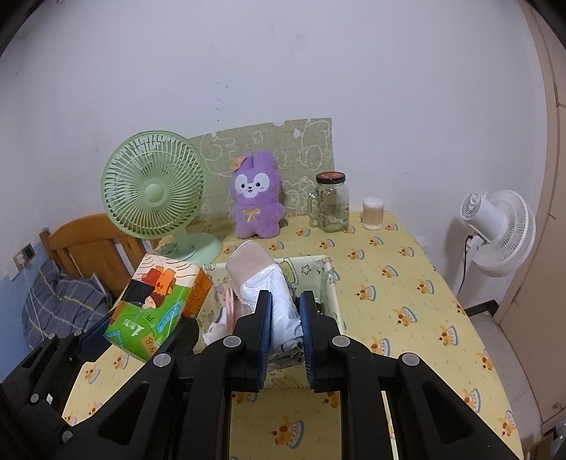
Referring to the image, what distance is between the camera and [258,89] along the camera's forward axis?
515 mm

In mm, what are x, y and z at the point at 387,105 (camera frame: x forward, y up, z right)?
(513, 348, 287)

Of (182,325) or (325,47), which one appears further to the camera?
(325,47)

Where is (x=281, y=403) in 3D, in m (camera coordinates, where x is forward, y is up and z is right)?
(0.216, -0.210, -0.002)

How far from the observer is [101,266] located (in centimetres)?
77.8

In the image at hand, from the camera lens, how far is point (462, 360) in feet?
0.666

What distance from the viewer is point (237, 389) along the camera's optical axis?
6.3 centimetres

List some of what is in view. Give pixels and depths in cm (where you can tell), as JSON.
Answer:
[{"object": "white fan", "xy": [497, 232]}, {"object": "small cotton-swab container", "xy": [373, 213], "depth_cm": 53.5}, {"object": "pack", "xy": [155, 305], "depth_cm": 11.8}, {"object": "yellow tablecloth", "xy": [397, 283], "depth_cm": 36.9}]

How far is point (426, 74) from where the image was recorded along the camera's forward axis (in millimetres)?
447

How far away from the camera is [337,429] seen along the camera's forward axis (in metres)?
0.174

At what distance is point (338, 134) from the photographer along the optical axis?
56.5cm

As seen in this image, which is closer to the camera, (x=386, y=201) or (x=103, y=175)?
(x=103, y=175)

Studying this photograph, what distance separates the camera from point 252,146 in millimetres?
589

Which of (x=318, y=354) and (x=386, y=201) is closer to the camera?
(x=318, y=354)

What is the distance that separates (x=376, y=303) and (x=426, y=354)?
0.415ft

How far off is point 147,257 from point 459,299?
128.6cm

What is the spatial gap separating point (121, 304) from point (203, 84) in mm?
602

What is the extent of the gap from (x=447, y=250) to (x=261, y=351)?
91.4 cm
